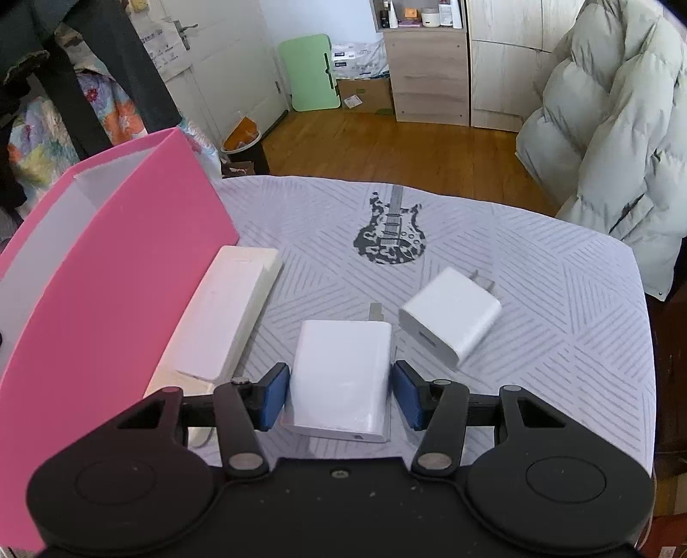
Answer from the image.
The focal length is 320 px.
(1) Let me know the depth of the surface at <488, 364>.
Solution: Around 16.0 cm.
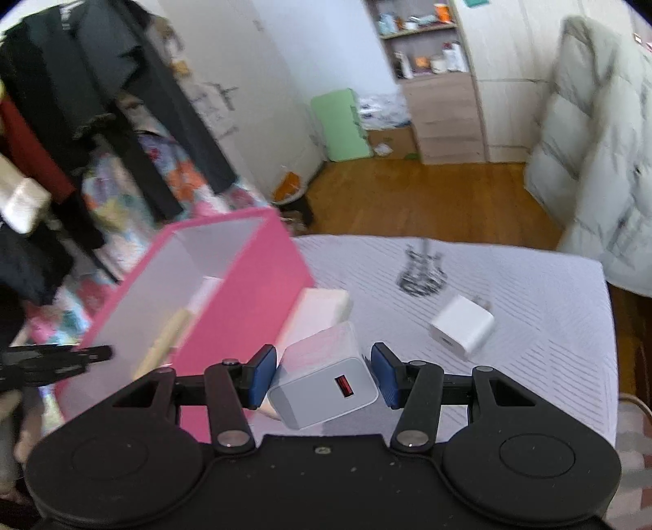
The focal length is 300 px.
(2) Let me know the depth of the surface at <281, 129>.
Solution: Around 196.7 cm.
